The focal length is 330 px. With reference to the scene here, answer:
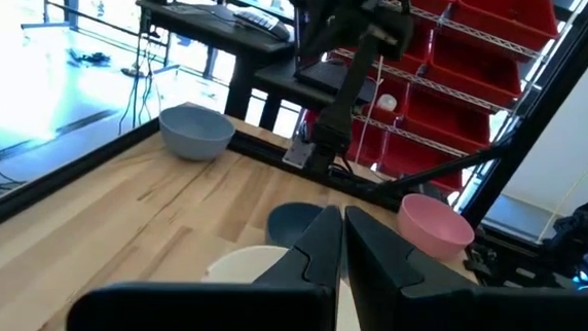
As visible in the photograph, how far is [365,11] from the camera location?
40.8 centimetres

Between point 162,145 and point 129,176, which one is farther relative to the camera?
point 162,145

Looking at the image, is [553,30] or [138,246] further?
[553,30]

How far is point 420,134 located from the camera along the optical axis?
213.4cm

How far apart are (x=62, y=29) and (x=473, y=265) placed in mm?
4456

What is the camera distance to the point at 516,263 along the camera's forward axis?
0.763 meters

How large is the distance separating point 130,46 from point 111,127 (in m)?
1.519

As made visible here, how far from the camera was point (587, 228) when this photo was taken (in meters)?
0.693

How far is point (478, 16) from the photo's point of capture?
1.807 metres

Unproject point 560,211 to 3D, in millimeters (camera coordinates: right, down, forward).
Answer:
(2344, 403, 2818)

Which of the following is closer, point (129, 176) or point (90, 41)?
point (129, 176)

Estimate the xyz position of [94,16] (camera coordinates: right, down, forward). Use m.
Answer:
(-2.014, -1.497, 3.377)

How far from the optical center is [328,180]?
76.4 centimetres

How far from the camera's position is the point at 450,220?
68.8 cm

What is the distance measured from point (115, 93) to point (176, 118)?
254.1cm

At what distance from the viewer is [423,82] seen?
201.9 cm

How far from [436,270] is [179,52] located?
152.63 inches

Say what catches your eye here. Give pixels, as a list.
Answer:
- grey-blue bowl [196, 132]
